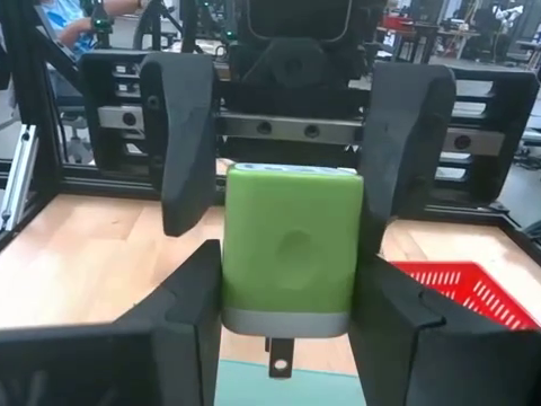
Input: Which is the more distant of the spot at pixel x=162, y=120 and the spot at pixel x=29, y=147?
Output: the spot at pixel x=29, y=147
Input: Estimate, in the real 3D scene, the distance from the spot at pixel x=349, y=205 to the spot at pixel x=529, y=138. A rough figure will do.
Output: 514 cm
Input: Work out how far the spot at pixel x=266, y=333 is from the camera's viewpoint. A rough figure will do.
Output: 9 cm
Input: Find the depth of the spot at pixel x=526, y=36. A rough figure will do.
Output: 453 cm
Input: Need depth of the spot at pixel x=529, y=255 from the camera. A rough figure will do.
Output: 56 cm
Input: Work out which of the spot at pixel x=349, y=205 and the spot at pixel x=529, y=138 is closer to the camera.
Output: the spot at pixel x=349, y=205
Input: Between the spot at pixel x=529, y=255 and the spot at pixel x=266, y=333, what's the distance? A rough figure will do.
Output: 62 cm
